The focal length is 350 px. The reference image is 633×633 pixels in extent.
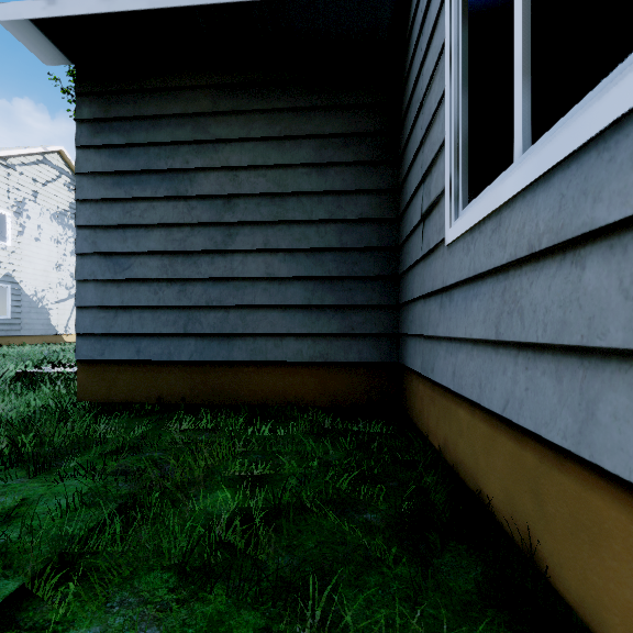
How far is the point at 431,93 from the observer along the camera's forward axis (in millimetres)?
2132

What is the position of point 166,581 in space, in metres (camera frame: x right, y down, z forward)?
(-0.45, 0.79, 1.00)

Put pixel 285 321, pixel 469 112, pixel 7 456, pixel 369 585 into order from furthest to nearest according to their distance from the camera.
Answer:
pixel 285 321
pixel 7 456
pixel 469 112
pixel 369 585

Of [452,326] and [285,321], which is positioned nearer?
[452,326]

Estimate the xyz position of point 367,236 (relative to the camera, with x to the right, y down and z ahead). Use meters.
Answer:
(0.44, -0.69, 3.11)

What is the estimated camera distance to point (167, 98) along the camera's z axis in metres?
3.25

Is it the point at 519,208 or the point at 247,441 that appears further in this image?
the point at 247,441

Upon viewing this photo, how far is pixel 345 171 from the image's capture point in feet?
10.3

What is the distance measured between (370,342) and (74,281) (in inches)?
782

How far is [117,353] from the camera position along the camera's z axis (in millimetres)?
3184

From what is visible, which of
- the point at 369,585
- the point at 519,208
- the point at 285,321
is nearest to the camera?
the point at 369,585

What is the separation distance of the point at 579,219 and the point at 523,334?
1.17 ft

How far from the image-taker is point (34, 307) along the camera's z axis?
1542 centimetres

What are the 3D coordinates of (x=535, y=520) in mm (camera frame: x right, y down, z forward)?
(635, 593, 1025)

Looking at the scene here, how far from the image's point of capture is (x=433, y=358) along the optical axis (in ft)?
6.63

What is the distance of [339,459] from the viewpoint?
1984 millimetres

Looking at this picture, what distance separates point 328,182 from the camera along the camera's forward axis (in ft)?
10.3

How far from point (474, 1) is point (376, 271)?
1780 millimetres

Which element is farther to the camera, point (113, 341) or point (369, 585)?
point (113, 341)

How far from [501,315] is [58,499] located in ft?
6.35

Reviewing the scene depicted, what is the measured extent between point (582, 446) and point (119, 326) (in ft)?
11.2

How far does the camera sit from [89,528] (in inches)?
49.0

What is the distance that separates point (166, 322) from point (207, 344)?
431 mm
